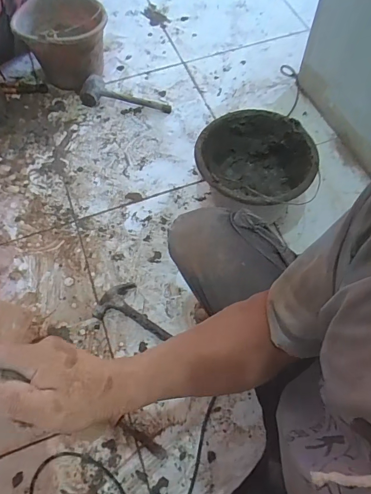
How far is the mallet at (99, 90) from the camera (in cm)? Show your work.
Edges: (86, 79), (169, 113)
Physical span ≈ 28.5 cm
Span in the image = √((169 − 86)² + (113 − 79)²) = 90 px
Focal length ≈ 370 px
Depth = focal length × physical span / span in the image = 370 × 28.5 / 90 = 117.2 cm
